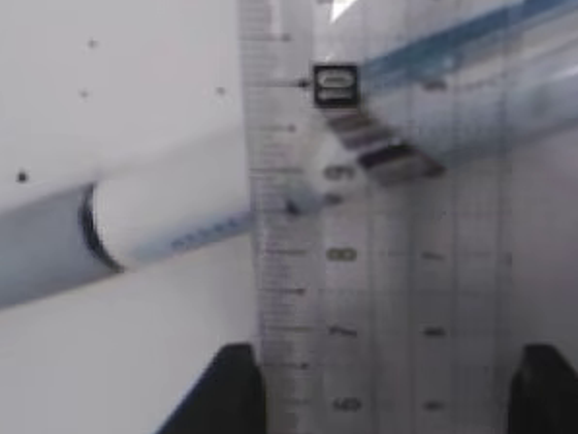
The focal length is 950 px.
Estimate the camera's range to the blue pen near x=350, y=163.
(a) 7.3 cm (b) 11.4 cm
(b) 11.4 cm
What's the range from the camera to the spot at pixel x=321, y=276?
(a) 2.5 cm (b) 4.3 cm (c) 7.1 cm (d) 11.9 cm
(d) 11.9 cm
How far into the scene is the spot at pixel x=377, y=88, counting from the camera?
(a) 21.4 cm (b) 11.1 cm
(b) 11.1 cm
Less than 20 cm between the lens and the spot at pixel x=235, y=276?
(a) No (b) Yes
(b) Yes
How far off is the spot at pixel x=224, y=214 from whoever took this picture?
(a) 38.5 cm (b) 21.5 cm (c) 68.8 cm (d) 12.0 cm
(d) 12.0 cm
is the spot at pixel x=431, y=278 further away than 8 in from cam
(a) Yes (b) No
(b) No
